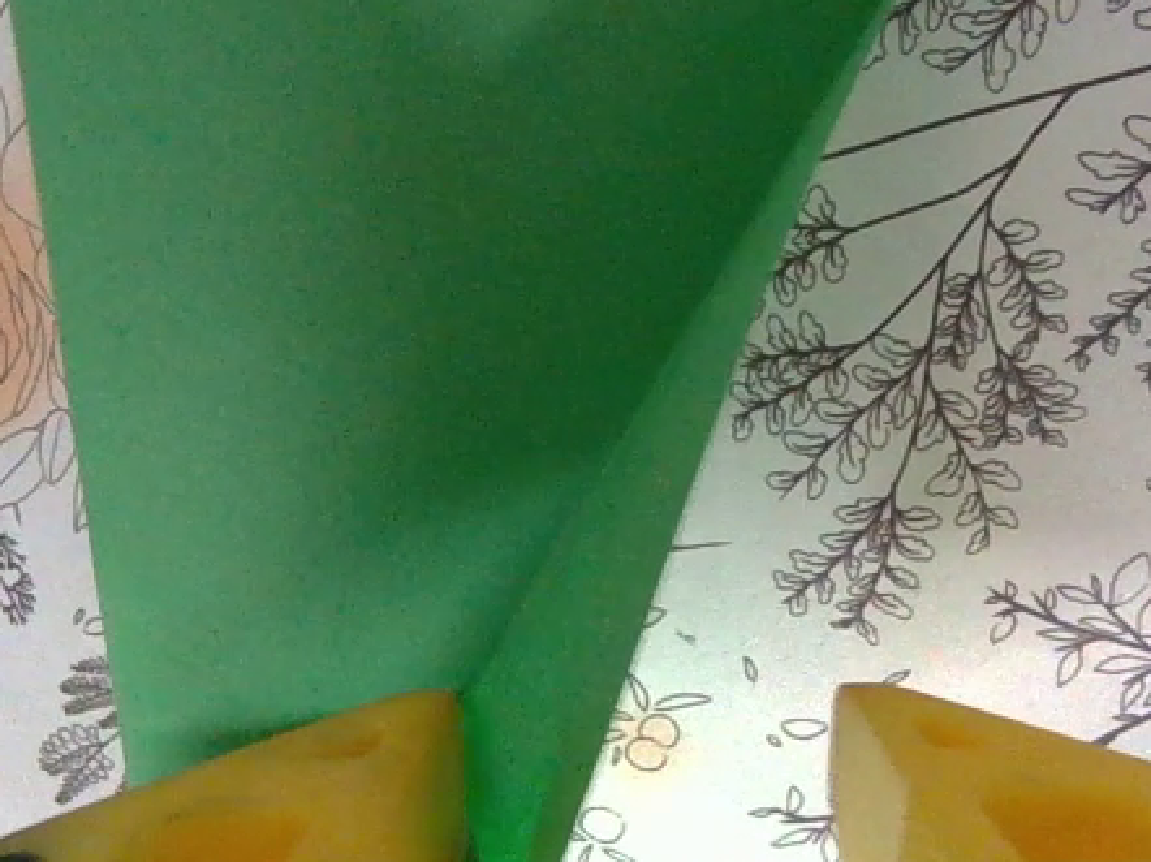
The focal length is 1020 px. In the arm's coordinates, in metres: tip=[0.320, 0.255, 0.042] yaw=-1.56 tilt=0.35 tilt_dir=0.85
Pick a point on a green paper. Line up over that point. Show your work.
Green paper: at (430, 121)
Spot straight below the gripper: (709, 607)
Offset right in the picture ≈ -0.022 m
Offset up in the picture ≈ 0.056 m
Picture right, in the arm's axes = (cos(yaw), sin(yaw)) = (cos(-1.56), sin(-1.56)) = (0.011, -1.000)
Picture up, in the arm's axes = (-sin(yaw), cos(yaw)) = (1.000, 0.011)
Move = offset right · picture right + offset up · picture up = -0.022 · (0.011, -1.000) + 0.056 · (1.000, 0.011) = (0.056, 0.023) m
Goal = tip + move = (0.320, 0.255) + (0.056, 0.023) = (0.376, 0.278) m
Distance to move = √(0.056² + 0.023²) = 0.061 m
Already lined up (within 0.02 m)? 0.061 ≥ 0.02, so no
